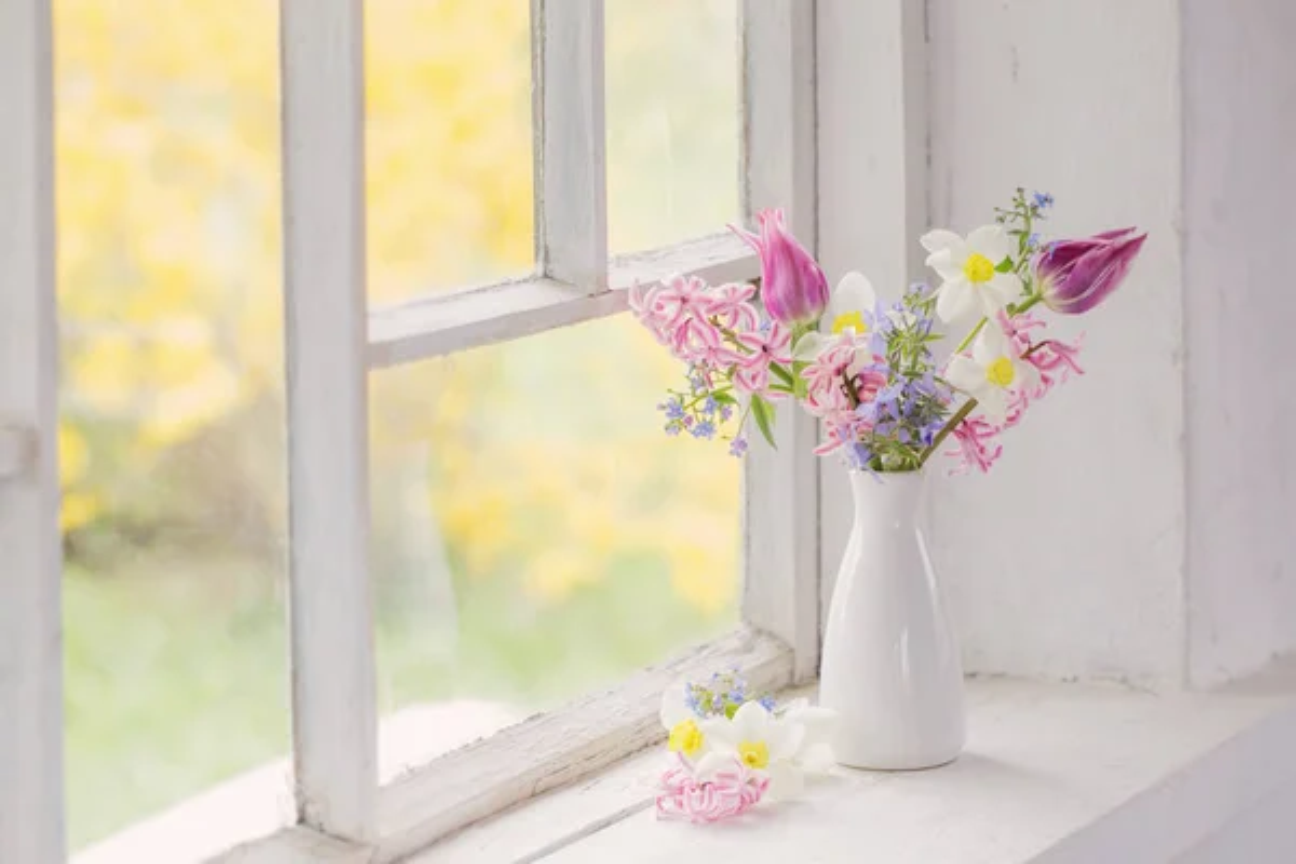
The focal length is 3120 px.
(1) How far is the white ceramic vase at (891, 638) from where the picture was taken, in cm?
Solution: 166.8 centimeters.
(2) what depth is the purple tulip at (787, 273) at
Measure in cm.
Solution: 163.0 centimeters.
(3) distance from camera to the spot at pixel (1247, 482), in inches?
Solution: 74.3 inches.
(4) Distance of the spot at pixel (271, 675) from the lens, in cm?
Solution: 154.3 centimeters.
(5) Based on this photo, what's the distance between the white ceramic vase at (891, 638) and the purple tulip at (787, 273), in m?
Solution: 0.205 meters.
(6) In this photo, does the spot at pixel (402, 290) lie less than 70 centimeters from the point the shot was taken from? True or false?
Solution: False.
